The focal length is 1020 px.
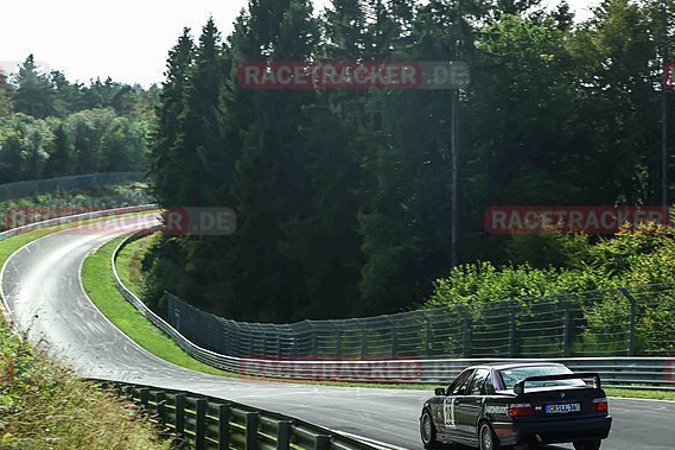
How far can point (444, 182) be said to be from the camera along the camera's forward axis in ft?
201

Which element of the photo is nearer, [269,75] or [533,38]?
[533,38]

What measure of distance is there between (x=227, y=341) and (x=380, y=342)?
18241mm

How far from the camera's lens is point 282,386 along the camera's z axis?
4049cm

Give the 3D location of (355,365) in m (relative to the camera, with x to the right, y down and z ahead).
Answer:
(0.76, 5.98, 43.36)

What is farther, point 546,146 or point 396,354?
point 546,146

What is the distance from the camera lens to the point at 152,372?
53.0m

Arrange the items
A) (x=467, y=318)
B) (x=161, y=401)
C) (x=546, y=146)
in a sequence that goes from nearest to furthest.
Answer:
(x=161, y=401) < (x=467, y=318) < (x=546, y=146)

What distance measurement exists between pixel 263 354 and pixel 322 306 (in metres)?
16.7

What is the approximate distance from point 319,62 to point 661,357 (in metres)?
52.3

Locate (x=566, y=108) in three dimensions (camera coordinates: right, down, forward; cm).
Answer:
(1404, -713, 6236)

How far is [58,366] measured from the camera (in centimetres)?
1489

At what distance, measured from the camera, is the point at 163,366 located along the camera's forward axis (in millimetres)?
55822

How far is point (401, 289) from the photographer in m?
61.4

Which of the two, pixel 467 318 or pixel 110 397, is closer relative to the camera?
pixel 110 397

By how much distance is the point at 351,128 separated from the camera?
7318 centimetres

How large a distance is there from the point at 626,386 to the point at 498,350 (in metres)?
8.32

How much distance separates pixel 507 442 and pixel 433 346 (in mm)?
26285

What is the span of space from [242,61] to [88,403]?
6770 centimetres

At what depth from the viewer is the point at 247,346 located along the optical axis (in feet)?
190

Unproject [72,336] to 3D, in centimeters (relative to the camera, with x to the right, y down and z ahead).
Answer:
(-1613, 680, 6219)

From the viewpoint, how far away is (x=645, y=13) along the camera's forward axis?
6160 cm

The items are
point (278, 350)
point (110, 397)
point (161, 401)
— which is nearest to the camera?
point (110, 397)
